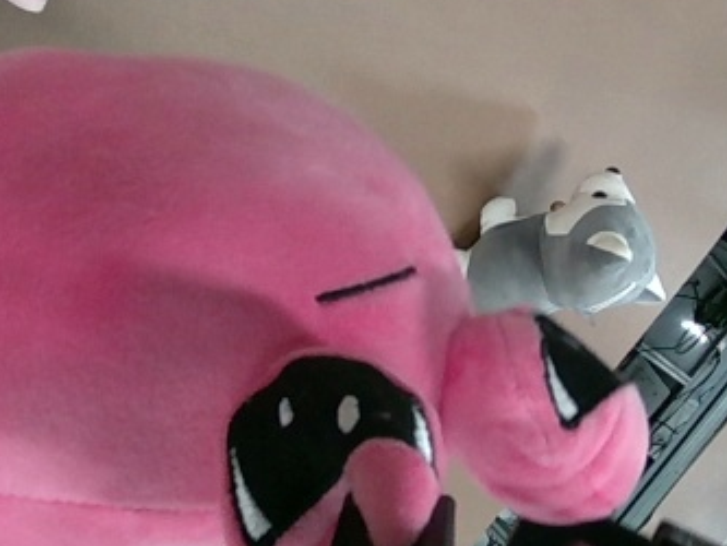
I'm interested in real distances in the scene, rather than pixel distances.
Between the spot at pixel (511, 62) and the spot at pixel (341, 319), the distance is 587 millimetres.
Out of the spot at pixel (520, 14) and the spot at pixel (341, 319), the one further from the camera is the spot at pixel (520, 14).
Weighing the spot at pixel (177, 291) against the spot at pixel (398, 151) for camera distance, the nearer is the spot at pixel (177, 291).
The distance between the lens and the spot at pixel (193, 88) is 213 millimetres.
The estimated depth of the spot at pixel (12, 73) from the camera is 211 millimetres.
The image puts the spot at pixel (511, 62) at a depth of 734 millimetres.
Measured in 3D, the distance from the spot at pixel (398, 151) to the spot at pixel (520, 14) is 157 millimetres.
